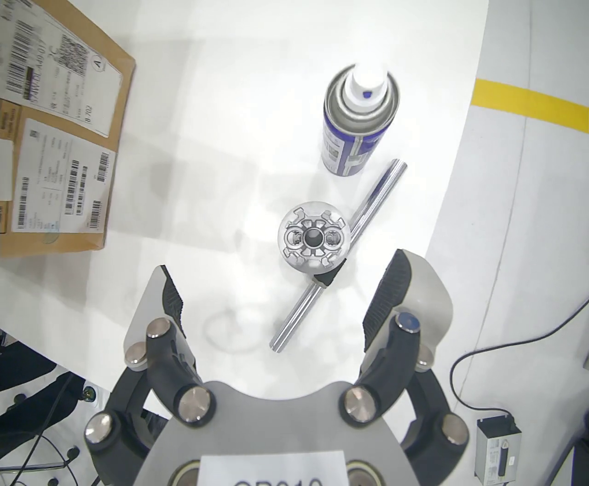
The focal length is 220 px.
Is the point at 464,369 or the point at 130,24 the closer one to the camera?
the point at 130,24

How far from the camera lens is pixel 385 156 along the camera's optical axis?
222mm

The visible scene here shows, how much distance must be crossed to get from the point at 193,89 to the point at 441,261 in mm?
805

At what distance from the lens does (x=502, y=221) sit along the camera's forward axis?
679 mm

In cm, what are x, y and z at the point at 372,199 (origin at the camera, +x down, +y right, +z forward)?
(-4.7, 8.3, 21.9)

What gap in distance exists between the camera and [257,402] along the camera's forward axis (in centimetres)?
6.3

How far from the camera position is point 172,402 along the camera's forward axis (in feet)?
0.205

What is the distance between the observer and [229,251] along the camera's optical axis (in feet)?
0.845

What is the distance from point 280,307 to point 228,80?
0.262m

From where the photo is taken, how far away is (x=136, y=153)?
264 mm

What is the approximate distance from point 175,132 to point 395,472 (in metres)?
0.319

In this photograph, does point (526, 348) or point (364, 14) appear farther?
point (526, 348)

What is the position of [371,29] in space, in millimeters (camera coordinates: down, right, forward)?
(-226, 86, 210)

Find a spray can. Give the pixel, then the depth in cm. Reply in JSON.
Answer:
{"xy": [356, 124], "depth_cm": 13.0}

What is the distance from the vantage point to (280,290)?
0.252 m

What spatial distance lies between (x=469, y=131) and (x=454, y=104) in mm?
687

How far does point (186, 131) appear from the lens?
0.825ft

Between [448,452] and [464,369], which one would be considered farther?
[464,369]
